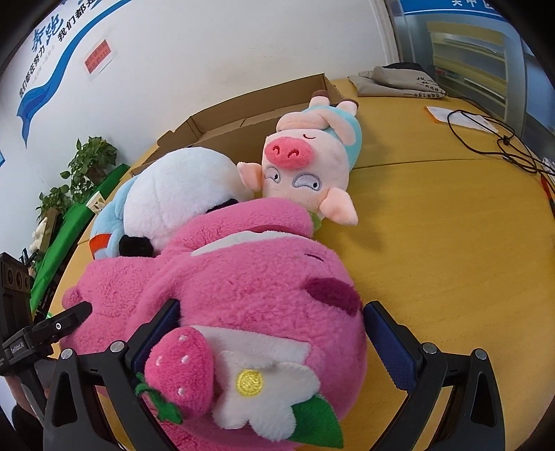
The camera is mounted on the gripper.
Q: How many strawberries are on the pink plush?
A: There is one strawberry on it.
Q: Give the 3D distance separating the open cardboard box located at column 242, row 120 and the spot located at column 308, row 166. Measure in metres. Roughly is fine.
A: around 0.50 m
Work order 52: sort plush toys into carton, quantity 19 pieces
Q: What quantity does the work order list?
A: 19 pieces
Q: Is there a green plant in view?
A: Yes, at the left
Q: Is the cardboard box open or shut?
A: Open
